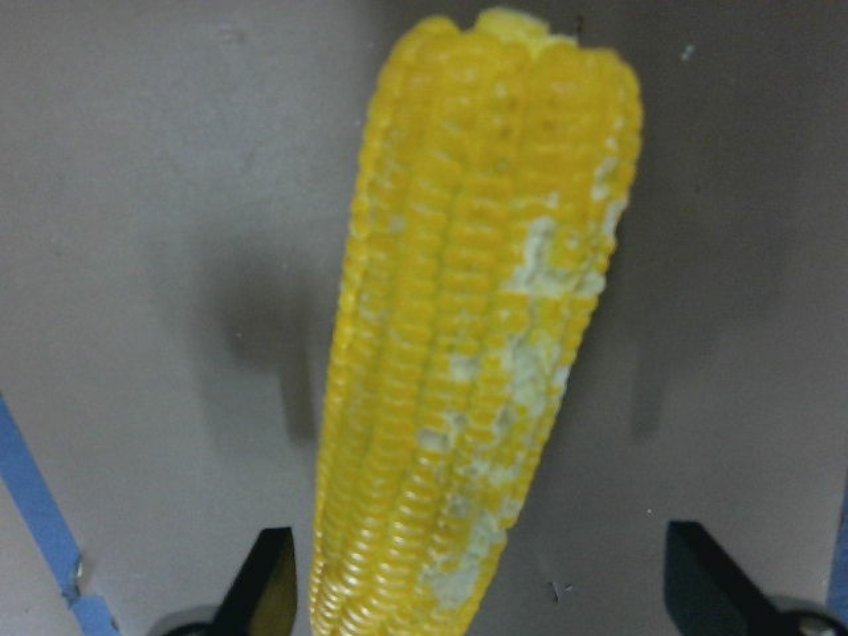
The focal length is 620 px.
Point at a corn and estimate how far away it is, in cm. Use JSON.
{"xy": [501, 145], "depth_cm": 10.2}
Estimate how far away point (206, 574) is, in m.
0.187
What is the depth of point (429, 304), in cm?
11.3
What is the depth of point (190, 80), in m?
0.127
